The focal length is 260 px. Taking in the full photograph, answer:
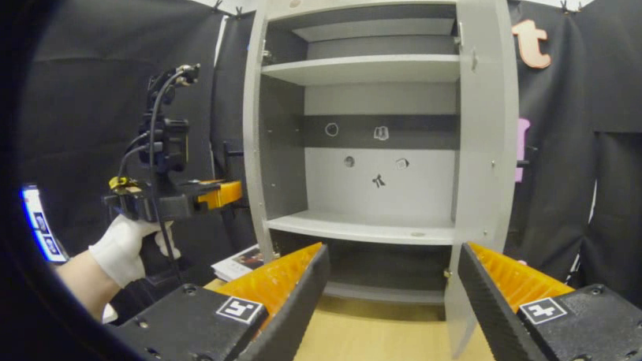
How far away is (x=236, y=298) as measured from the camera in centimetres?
9.0

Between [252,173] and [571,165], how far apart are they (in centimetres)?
125.3

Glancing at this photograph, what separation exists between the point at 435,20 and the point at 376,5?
18.5cm

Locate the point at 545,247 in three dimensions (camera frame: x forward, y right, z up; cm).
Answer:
(83.5, 104.5, -43.6)

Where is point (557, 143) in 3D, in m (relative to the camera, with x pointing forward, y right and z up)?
(0.718, 0.997, 0.155)

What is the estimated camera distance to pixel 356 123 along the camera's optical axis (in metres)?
0.841

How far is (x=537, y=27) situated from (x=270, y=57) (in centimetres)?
117.3

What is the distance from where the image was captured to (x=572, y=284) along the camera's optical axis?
754 millimetres

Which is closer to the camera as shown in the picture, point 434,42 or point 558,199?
point 434,42

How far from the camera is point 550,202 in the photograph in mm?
789

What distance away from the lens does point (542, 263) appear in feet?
2.805

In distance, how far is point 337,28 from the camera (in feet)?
2.024

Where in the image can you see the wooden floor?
(375, 357)

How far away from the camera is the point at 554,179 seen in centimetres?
75.9

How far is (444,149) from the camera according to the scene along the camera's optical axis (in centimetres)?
75.5

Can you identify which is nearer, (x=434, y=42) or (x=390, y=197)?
(x=434, y=42)

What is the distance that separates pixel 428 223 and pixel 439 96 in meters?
0.467
